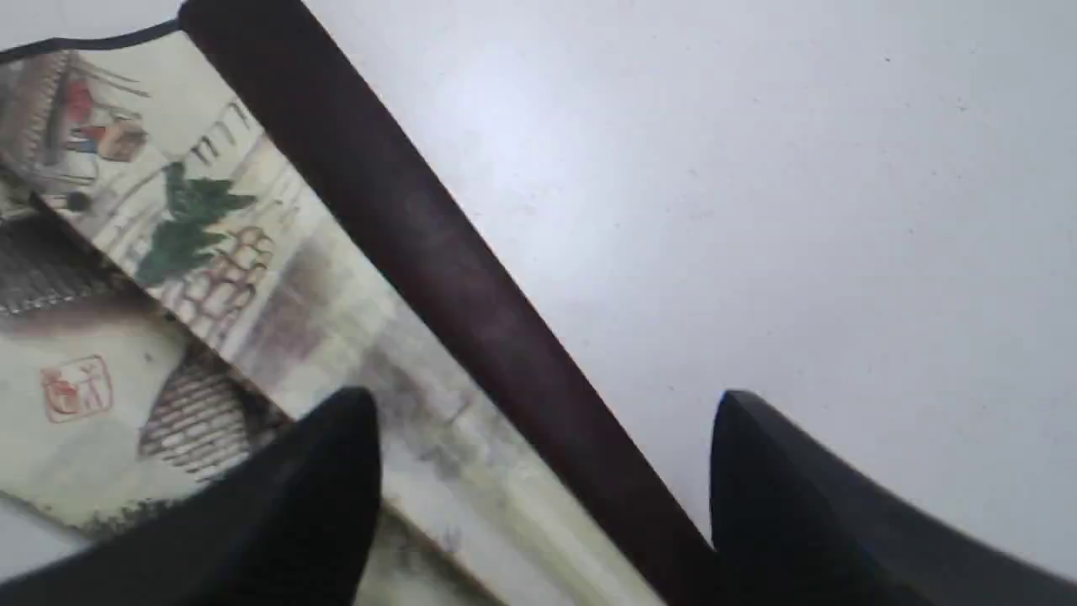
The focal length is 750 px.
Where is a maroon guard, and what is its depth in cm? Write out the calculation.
Location: (421, 253)
Edge pixels: (425, 322), (499, 262)
Apparent size = √((499 - 425)² + (322 - 262)²) = 95 px
Real size ≈ 2.4 cm
Depth = focal length × real size / apparent size = 750 × 2.4 / 95 = 18.9 cm
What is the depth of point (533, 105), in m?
0.201
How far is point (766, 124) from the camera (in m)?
0.201
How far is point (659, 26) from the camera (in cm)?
20.8
